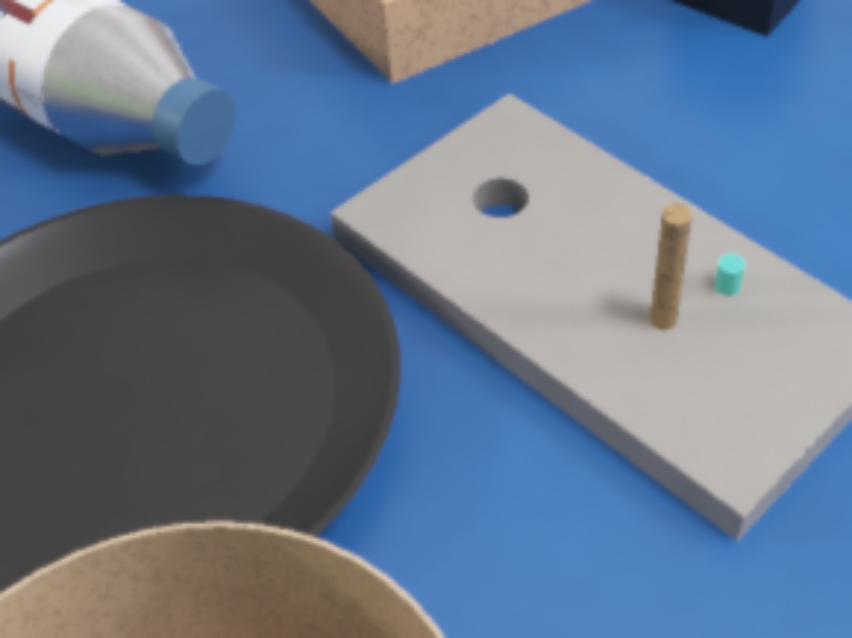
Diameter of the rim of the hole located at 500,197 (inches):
0.8
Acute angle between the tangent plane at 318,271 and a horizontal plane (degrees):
28
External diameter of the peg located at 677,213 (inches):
0.4
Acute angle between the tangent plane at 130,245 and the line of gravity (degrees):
64
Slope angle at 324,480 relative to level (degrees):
27
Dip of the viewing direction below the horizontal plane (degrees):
49
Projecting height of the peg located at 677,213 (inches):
2.0
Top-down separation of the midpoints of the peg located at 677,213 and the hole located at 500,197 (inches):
3.2
